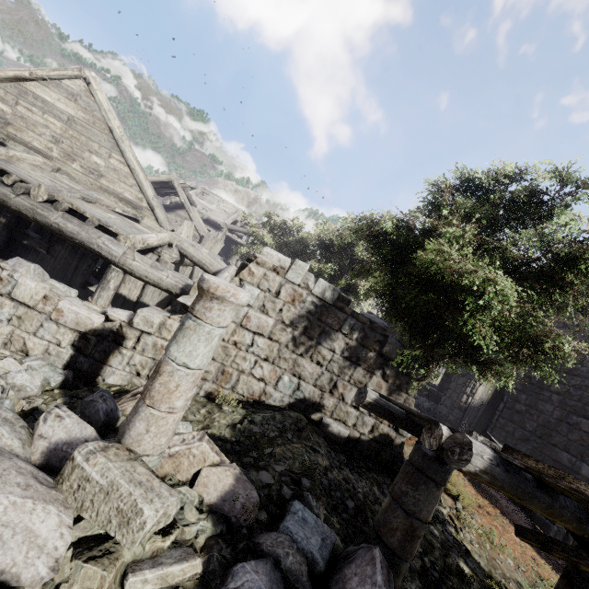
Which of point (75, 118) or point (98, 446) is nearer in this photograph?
point (98, 446)

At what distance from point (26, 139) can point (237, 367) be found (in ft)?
32.6

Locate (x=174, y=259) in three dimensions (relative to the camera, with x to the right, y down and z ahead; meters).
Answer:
(-3.94, -1.16, 9.66)

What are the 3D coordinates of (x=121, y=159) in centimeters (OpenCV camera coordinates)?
(-547, -427, 933)

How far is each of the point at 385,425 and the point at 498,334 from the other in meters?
3.02

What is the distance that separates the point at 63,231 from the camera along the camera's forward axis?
707cm

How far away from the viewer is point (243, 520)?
3.27 m

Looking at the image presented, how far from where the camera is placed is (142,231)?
863 centimetres

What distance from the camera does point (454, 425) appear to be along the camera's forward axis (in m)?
13.7

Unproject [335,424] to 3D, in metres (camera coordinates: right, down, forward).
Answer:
(0.86, 2.75, 6.21)

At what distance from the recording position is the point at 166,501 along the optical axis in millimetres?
2684

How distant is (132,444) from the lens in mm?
3029

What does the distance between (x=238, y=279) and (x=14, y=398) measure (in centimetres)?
381

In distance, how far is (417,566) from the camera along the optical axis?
462 centimetres

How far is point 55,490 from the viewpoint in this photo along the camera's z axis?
2578 millimetres

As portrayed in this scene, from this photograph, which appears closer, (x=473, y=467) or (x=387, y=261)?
(x=473, y=467)

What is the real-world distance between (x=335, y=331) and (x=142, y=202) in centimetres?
760

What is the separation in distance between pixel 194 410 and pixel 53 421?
2.13 m

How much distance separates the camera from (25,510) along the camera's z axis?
2.27 metres

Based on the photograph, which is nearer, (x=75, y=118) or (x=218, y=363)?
(x=218, y=363)

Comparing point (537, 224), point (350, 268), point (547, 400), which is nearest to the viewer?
point (537, 224)

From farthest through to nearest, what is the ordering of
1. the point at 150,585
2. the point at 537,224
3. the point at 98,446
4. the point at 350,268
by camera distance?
1. the point at 350,268
2. the point at 537,224
3. the point at 98,446
4. the point at 150,585

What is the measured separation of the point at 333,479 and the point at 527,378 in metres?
10.9
